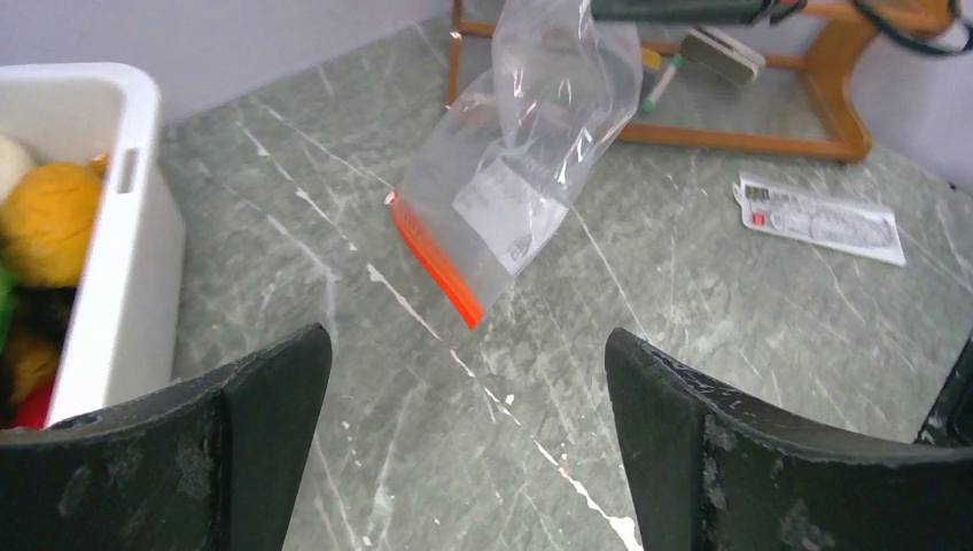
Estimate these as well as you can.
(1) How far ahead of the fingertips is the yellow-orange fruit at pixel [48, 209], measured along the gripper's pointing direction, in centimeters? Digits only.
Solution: 14.1
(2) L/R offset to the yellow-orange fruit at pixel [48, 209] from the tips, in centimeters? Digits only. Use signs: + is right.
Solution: -26.5
